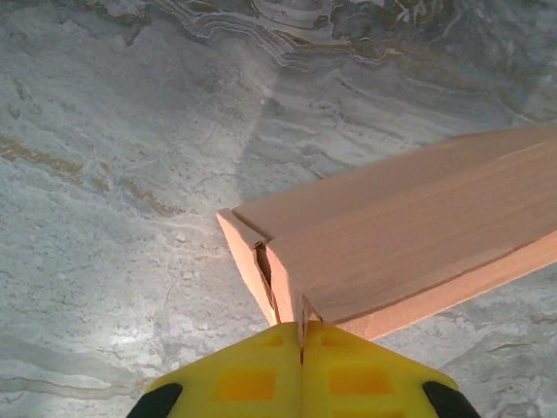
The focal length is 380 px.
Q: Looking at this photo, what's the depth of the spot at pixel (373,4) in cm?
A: 21.6
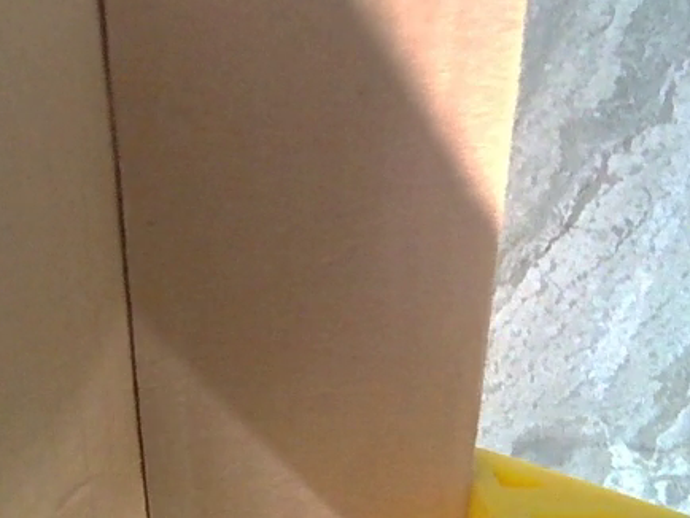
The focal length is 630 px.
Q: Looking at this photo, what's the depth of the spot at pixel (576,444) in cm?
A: 18.4
